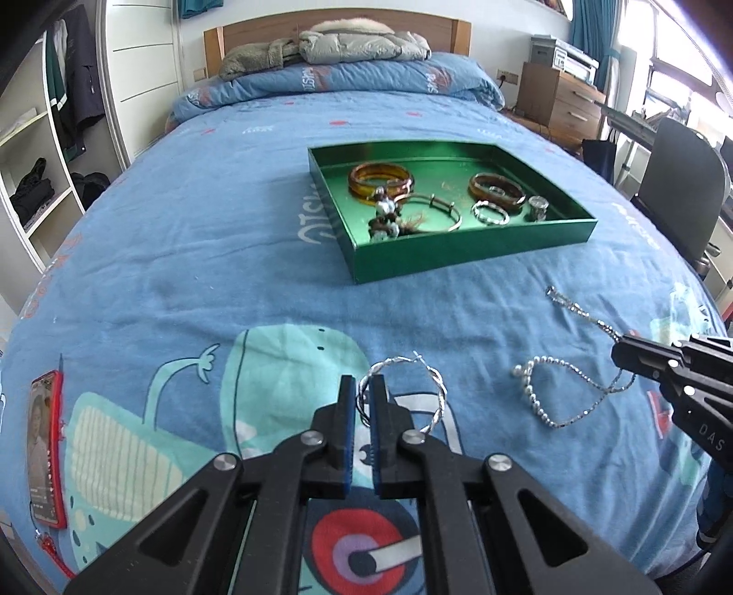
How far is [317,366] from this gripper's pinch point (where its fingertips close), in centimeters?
4.5

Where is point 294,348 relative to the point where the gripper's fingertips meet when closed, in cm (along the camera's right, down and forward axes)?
(-4.3, -1.0, 4.2)

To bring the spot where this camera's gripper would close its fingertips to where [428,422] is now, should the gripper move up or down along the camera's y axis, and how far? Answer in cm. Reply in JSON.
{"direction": "down", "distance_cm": 3.0}

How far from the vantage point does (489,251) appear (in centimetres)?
21.7

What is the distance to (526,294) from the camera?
7.88 inches

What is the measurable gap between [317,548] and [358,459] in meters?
0.058

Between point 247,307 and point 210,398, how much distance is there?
2.77 inches

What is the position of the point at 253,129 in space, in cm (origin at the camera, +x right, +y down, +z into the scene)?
(-25.1, -40.9, 51.4)

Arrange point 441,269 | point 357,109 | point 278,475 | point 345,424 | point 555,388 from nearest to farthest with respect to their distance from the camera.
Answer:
1. point 278,475
2. point 345,424
3. point 555,388
4. point 441,269
5. point 357,109

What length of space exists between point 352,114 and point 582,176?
1.894 ft

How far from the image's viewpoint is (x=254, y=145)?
427 mm

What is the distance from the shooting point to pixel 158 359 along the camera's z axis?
0.536ft

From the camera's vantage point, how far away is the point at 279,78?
0.845m

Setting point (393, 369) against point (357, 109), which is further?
point (357, 109)

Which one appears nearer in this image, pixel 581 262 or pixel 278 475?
pixel 278 475

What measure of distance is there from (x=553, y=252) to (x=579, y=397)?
0.152 metres

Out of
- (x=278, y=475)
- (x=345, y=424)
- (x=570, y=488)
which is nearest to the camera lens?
(x=278, y=475)

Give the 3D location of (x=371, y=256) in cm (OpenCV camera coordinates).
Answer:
(0.6, -3.5, 18.7)

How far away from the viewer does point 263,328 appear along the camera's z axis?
18.0 cm

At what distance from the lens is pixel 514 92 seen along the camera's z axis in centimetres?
131.1

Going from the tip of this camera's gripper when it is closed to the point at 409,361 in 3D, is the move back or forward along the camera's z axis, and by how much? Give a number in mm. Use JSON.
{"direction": "forward", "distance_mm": 40}

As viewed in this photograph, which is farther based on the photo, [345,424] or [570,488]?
[570,488]

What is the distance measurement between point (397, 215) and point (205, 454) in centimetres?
23.6

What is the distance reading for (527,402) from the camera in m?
0.152

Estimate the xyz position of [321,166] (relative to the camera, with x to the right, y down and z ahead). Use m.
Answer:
(-0.054, -0.183, 0.328)

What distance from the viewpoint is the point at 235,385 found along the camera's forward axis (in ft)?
0.515

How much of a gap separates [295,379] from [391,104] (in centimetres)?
87.5
